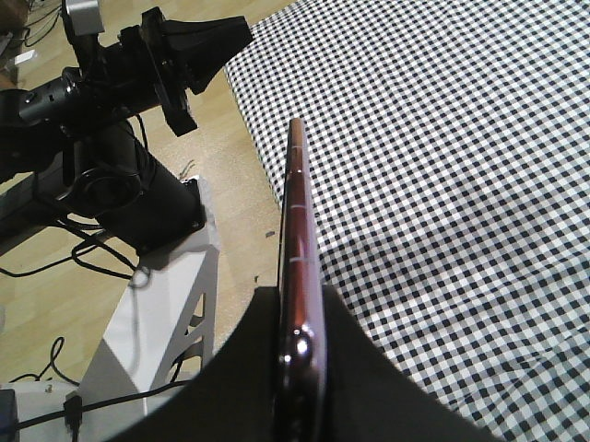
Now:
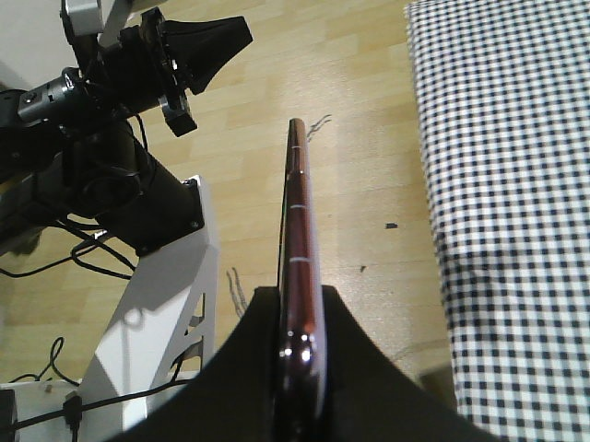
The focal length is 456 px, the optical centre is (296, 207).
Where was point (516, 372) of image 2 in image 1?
[353, 281]
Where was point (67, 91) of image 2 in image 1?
moved
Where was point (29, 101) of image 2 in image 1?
moved
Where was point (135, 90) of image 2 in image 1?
moved
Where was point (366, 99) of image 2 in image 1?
[221, 138]
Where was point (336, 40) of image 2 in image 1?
hidden
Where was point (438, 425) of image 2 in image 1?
on the gripper
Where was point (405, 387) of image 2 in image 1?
on the gripper
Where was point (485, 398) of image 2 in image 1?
hidden
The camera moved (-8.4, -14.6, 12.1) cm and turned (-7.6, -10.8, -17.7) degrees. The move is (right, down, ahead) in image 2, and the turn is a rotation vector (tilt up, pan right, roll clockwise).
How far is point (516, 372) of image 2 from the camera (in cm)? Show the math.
In image 1: (353, 281)
Lens distortion: small
Corrected for the turn = (353, 281) rotated by (7.6, 10.8, 17.7) degrees = (424, 250)
Shift in y = 250 - 372 = -122 px
Pixels from centre = 250 - 207 = 43 px
Depth = (focal length * move down - pixels from centre * move ahead) / shift = (456 * (-14.6) - 43 * 12.1) / (-122) = (-6657.6 - 520.3) / (-122) = -7177.9 / (-122) = 58.8 cm
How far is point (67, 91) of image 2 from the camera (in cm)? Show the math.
In image 1: it moved, so can't triangulate
Estimated depth: about 38.3 cm
